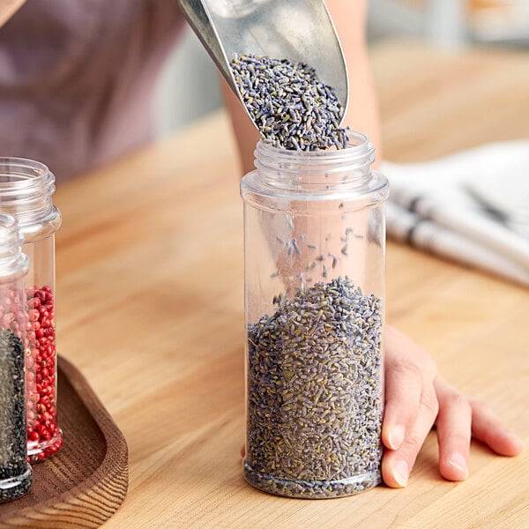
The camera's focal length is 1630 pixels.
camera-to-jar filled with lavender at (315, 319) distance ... 60.4 centimeters
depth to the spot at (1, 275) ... 58.2 centimeters
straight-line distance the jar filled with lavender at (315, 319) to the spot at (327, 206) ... 4.2 centimeters
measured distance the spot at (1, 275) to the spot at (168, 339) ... 19.7 centimeters
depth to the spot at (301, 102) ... 62.4 centimeters
